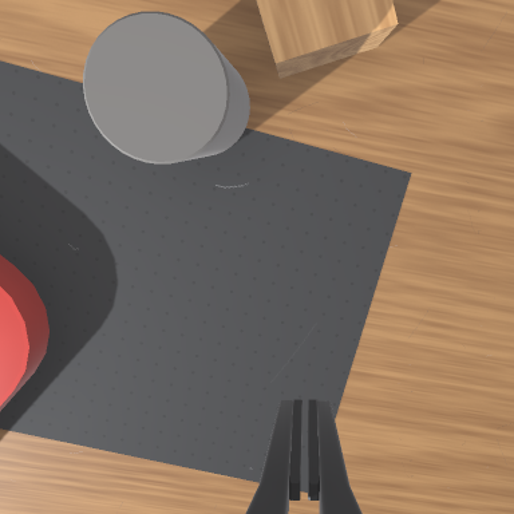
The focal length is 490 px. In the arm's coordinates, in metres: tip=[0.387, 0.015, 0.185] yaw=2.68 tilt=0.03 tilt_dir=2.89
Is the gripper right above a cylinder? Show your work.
Cylinder: at (163, 90)
Spot straight below the gripper: (299, 258)
Gap right in the picture ≈ -0.053 m
Gap up in the picture ≈ 0.088 m
Picture right, in the arm's axes = (cos(yaw), sin(yaw)) = (cos(2.68), sin(2.68)) = (-0.895, 0.445)
Picture up, in the arm's axes = (-sin(yaw), cos(yaw)) = (-0.445, -0.895)
Move = gap right × picture right + gap up × picture up = -0.053 × (-0.895, 0.445) + 0.088 × (-0.445, -0.895) = (0.008, -0.102) m
New position = tip + move = (0.387, 0.015) + (0.008, -0.102) = (0.395, -0.087) m
Length of the move = √(0.008² + (-0.102)²) = 0.102 m
Lined up (within 0.02 m)? 0.102 ≥ 0.02, so no
